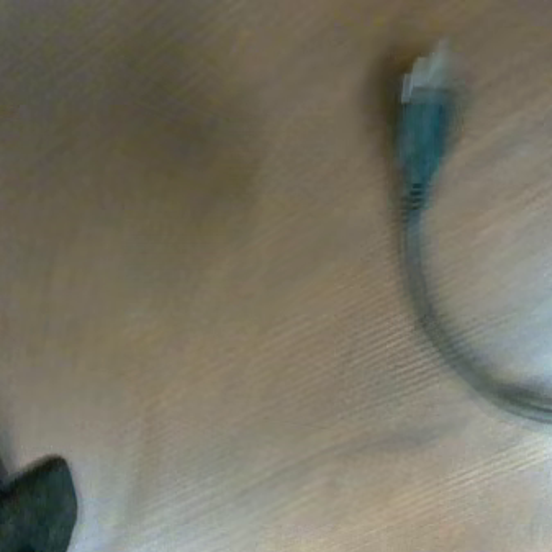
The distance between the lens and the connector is 192 millimeters.
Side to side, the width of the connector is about 18 millimeters.
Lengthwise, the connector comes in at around 57 millimeters.
